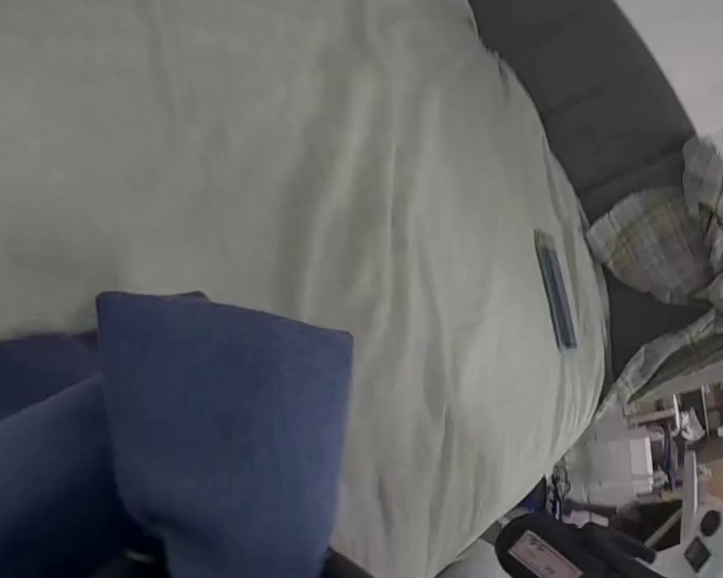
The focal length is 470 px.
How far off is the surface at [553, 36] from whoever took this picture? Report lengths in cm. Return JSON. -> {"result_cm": 79.9}
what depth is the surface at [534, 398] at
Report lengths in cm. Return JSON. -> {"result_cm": 49.0}
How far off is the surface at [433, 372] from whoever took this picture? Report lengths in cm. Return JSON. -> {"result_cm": 33.1}
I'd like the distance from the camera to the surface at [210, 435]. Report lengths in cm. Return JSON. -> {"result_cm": 7.4}
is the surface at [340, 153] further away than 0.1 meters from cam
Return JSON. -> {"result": true}
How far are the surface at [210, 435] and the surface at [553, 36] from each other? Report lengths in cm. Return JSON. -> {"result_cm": 97.4}
